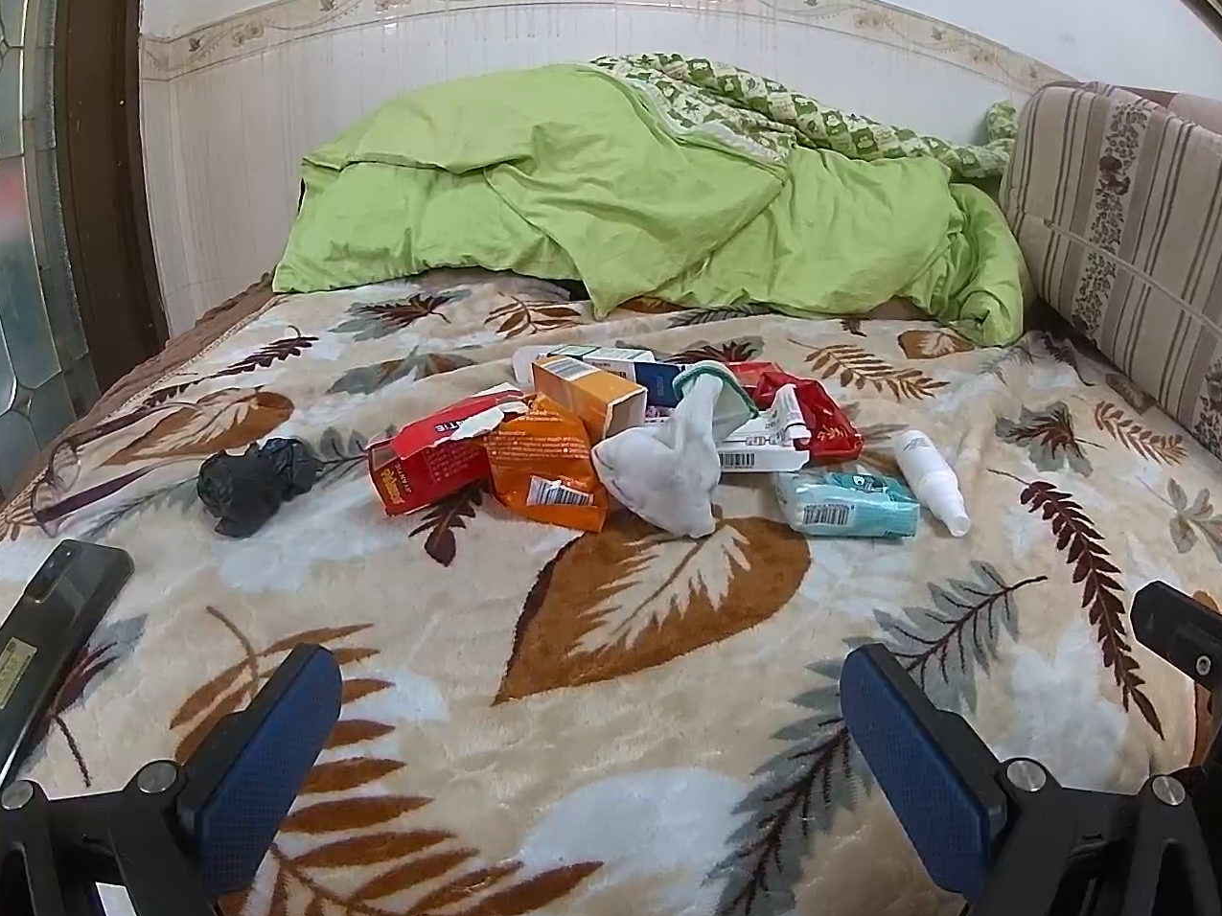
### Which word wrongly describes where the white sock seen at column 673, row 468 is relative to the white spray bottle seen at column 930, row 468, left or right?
Right.

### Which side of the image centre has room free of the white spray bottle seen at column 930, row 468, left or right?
Left.

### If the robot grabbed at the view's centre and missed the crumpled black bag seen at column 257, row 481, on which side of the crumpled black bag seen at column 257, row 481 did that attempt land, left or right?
Right.

